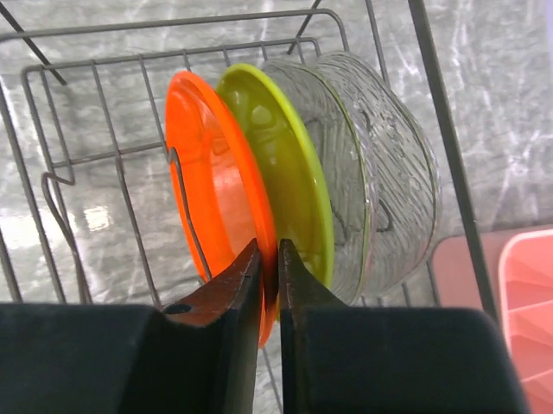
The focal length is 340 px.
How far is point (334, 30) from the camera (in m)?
0.306
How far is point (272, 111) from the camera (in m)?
0.155
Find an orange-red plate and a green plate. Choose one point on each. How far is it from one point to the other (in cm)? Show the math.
Orange-red plate: pixel (229, 209), depth ≈ 19.3 cm
Green plate: pixel (275, 131), depth ≈ 15.6 cm
Offset in the image plane ≈ 4.5 cm
Depth offset = 19.3 - 15.6 = 3.7 cm
Total distance = √(offset in the image plane² + depth offset²) = √(4.5² + 3.7²) = 5.8 cm
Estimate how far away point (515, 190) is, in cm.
37.6
